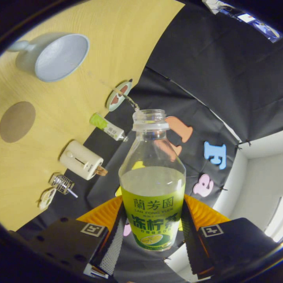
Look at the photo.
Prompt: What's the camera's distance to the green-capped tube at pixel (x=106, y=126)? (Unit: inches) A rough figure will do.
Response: It's roughly 24 inches from the lens.

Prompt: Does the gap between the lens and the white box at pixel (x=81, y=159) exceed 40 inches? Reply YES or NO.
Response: NO

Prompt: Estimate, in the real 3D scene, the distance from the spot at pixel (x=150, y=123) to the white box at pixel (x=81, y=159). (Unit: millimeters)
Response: I get 527 millimeters.

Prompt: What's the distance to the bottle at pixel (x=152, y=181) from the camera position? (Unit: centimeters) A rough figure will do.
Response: About 9 centimeters from the camera.

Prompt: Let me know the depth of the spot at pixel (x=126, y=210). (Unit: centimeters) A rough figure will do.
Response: 11 centimeters from the camera.

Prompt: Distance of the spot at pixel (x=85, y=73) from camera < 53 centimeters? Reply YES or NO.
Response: YES

